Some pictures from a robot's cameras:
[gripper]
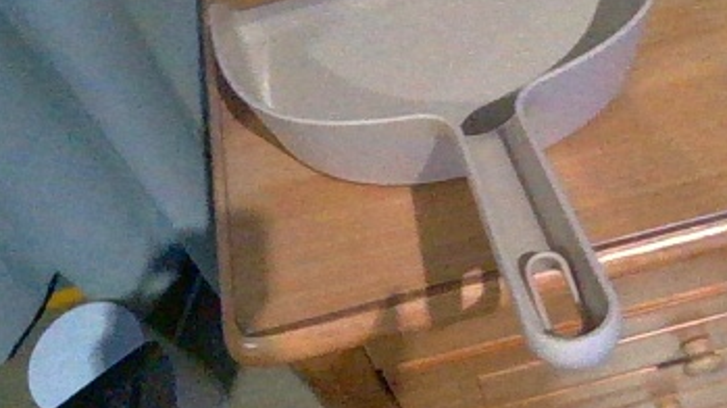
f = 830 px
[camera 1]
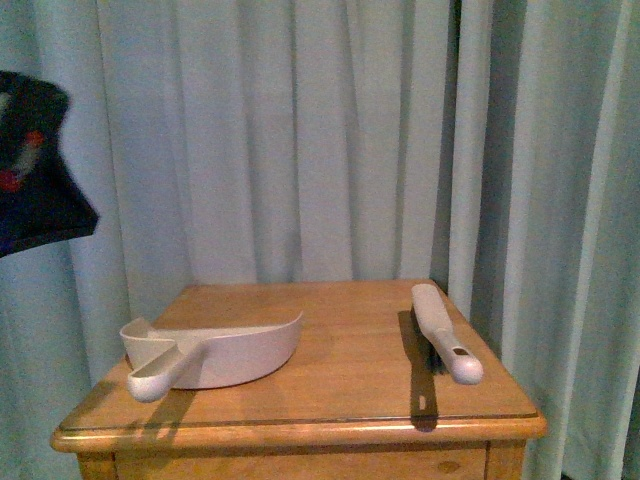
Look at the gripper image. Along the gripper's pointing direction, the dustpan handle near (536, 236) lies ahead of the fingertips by 177 mm.
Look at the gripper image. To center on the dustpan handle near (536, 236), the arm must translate right.
